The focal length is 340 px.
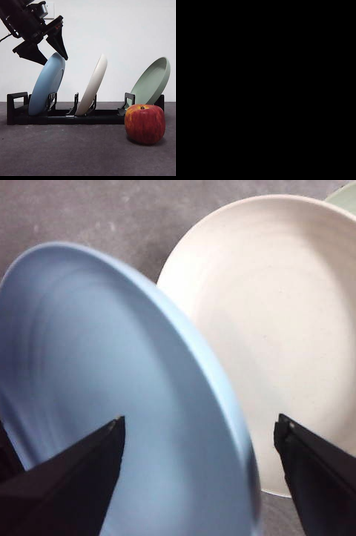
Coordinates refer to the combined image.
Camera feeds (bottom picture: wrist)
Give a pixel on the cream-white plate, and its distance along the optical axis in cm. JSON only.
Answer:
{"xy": [307, 328], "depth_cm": 22.1}

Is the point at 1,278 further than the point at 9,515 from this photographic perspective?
Yes

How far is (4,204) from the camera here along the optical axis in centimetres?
34.9

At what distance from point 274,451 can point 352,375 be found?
3.22 inches

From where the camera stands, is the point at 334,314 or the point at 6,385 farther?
the point at 6,385

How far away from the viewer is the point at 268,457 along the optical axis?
250mm

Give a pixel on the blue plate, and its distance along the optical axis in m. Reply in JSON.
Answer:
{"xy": [118, 395], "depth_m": 0.189}

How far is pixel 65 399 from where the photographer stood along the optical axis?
22.1 centimetres

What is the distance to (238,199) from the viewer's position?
44.2cm

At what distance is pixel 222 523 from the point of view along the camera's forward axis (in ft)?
0.463

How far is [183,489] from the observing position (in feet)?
0.547

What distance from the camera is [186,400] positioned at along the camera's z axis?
0.152 metres

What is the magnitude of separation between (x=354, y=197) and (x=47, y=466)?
1.098 feet

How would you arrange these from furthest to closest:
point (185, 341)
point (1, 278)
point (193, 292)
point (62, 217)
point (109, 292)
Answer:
point (62, 217), point (1, 278), point (193, 292), point (109, 292), point (185, 341)

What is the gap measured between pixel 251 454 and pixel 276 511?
20.4 cm

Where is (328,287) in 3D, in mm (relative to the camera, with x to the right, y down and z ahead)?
(94, -44, 207)

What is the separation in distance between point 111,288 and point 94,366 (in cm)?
5.2

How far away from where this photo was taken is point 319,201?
18.6cm

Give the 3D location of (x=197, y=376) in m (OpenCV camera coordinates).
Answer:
(0.008, 0.007, 0.136)
